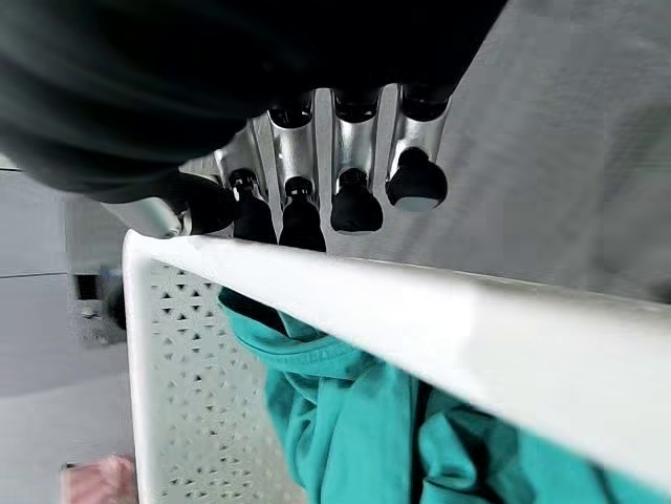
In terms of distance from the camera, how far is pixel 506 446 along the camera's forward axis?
12.9 cm

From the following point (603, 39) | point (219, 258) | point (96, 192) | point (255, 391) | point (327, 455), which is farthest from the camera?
point (603, 39)

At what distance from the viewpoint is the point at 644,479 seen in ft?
0.105

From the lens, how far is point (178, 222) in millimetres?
91

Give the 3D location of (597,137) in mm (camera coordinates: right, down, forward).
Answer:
(466, -216, 559)

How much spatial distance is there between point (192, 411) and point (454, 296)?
0.191m

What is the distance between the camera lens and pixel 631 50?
50.7cm

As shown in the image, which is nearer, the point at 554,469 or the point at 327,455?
the point at 554,469

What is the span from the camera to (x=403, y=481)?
135 mm

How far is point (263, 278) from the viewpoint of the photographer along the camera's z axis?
0.278 ft

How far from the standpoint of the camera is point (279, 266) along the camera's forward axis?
0.079 m

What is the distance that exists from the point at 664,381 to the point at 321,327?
52 millimetres

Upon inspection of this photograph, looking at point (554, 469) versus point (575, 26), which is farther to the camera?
point (575, 26)

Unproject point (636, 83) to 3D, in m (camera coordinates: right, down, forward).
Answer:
(0.491, -0.282, 0.508)

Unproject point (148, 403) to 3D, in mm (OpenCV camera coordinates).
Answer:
(-93, 74, 180)

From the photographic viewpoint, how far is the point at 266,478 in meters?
0.248

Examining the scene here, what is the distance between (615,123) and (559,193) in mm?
130

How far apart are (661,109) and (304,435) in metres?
0.682

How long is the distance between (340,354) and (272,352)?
3.9 cm

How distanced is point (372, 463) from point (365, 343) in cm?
10.3

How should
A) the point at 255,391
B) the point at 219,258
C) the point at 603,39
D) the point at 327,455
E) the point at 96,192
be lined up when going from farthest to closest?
the point at 603,39, the point at 255,391, the point at 327,455, the point at 219,258, the point at 96,192

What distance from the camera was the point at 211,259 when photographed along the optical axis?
4.22 inches

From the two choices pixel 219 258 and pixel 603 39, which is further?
pixel 603 39
